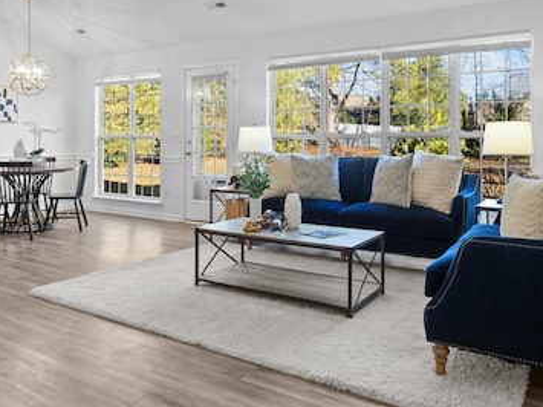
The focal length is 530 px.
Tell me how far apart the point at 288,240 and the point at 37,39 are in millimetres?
6291

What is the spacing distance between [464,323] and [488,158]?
3431mm

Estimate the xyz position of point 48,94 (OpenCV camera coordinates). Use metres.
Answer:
(-3.52, -1.72, 8.13)

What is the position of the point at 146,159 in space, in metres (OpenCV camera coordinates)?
(-1.92, -0.67, 8.00)

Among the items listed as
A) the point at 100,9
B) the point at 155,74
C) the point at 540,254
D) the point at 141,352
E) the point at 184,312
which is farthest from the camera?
the point at 155,74

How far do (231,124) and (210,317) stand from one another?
159 inches

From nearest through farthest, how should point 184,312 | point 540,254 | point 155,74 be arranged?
point 540,254 < point 184,312 < point 155,74

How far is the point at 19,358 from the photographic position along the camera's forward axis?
8.93 feet

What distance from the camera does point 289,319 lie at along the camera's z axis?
3311 mm

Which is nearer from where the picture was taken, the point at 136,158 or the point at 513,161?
the point at 513,161

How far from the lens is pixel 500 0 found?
199 inches

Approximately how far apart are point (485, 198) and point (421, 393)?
358 cm

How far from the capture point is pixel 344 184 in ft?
17.7

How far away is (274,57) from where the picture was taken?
652 cm

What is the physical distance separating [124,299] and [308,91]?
12.2 ft

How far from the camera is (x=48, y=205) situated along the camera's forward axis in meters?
6.61

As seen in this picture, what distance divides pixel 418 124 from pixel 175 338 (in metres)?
3.81

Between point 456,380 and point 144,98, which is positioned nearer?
point 456,380

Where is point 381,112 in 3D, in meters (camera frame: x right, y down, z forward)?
(1.23, -1.03, 5.94)

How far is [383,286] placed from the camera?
3.87 meters

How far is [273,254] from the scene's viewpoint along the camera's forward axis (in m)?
5.06

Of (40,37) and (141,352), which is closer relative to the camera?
(141,352)

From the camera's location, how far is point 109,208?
8324mm
